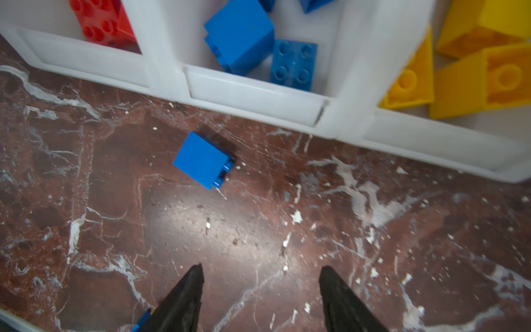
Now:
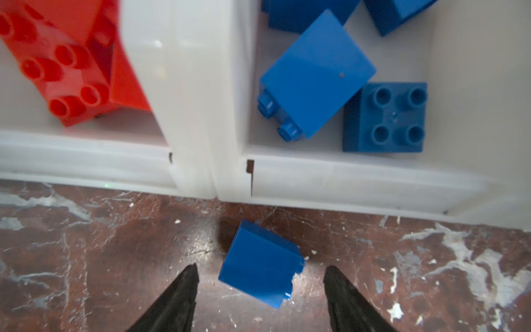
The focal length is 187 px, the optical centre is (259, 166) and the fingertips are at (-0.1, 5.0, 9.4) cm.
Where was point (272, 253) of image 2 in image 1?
[210, 151]
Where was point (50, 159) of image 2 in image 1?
[79, 57]
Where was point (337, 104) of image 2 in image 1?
[247, 45]
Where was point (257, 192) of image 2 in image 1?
[194, 95]
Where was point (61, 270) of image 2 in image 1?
[77, 151]
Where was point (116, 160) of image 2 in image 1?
[116, 62]
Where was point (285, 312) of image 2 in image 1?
[220, 203]
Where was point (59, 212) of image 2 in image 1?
[80, 111]
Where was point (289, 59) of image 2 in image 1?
[222, 14]
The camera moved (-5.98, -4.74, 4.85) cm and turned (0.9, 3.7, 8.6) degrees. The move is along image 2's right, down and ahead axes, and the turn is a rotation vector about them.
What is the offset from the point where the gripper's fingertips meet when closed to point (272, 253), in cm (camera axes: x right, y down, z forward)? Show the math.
In image 1: (210, 151)
Lens distortion: small, but non-square pixels can throw off triangulation
Depth ≈ 10.4 cm
Right of the camera ≈ 0.7 cm
Down from the camera ≈ 4.5 cm
From the fingertips = (right, down, depth) - fingertips = (0.7, 4.5, 10.4) - (-0.1, 5.0, 9.4) = (0.8, -0.5, 1.0) cm
Between the fingers? maybe
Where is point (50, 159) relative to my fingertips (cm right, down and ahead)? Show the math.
In image 1: (79, 57)
Lens distortion: small, but non-square pixels can throw off triangulation
Depth ≈ 7.7 cm
Right of the camera = (x - centre x) · depth / focal length = (50 - 259) · 7.7 / 187 = -8.6 cm
Down from the camera = (y - centre y) · depth / focal length = (159 - 166) · 7.7 / 187 = -0.3 cm
From the fingertips = (right, down, depth) - fingertips = (-8.6, -0.3, 7.7) - (-0.1, 5.0, 9.4) = (-8.5, -5.3, -1.7) cm
Between the fingers? no
